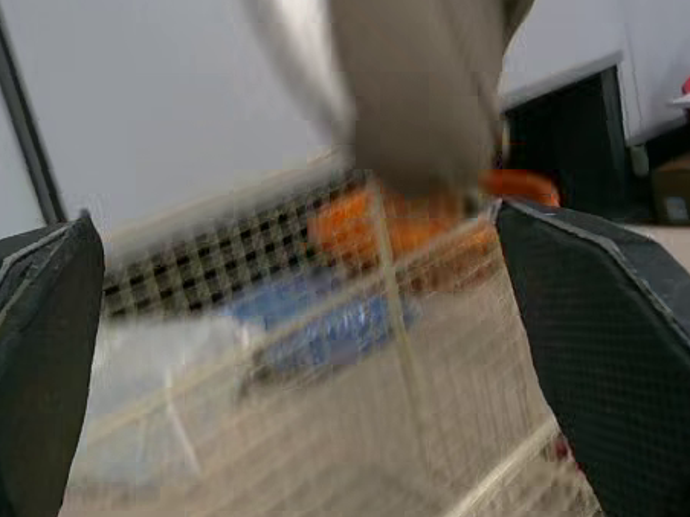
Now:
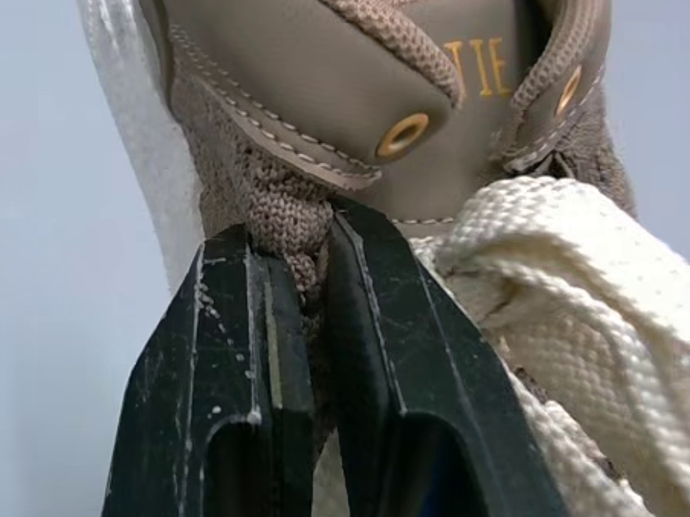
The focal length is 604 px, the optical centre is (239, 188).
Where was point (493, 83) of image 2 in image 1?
out of view
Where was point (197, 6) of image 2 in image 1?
out of view
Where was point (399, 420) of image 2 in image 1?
on the gripper
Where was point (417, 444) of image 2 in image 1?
on the gripper
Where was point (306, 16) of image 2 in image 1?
out of view
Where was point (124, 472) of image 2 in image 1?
on the gripper
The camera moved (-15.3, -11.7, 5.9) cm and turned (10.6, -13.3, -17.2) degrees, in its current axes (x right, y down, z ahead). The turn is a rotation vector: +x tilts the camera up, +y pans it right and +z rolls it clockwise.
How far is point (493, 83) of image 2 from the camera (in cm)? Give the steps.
Same point in image 1: out of view, so can't triangulate
Estimated depth ~ 9.7 cm
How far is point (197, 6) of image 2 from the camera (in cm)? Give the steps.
Same point in image 1: out of view, so can't triangulate
Estimated depth ~ 8.1 cm
